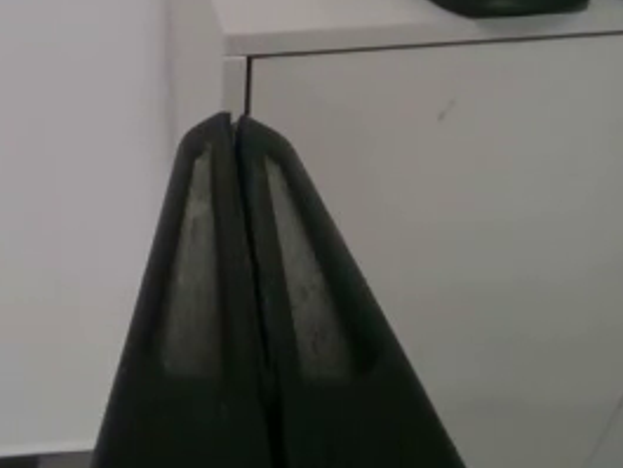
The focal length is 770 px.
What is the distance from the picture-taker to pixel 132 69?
2.045 feet

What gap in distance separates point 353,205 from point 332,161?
0.105ft

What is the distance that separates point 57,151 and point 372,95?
1.363 ft

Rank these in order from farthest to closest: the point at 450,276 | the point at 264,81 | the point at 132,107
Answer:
the point at 132,107, the point at 450,276, the point at 264,81

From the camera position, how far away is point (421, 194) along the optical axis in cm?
37.5

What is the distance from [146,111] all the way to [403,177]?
35.2cm

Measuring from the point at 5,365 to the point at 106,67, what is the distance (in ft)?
1.281

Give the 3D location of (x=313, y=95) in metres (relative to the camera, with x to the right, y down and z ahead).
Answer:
(0.000, -0.057, 0.317)

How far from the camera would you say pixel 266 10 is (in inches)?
12.03

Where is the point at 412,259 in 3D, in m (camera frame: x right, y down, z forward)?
(0.049, 0.013, 0.407)

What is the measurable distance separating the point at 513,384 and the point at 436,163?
214 millimetres

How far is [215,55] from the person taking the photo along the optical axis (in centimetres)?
31.5

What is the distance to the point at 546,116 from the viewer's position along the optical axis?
1.196 ft

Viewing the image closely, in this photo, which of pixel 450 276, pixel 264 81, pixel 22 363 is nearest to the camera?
pixel 264 81

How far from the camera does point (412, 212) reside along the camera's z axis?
38.2 cm

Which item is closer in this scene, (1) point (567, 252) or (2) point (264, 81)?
(2) point (264, 81)

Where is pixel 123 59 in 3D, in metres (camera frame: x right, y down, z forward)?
(-0.157, -0.146, 0.616)

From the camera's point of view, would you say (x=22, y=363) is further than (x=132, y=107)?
Yes

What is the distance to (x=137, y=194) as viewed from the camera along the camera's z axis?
70.5 cm

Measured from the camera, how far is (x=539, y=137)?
0.371 m

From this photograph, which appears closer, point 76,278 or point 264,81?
point 264,81

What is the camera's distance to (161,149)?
2.230 ft

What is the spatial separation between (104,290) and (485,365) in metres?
0.424
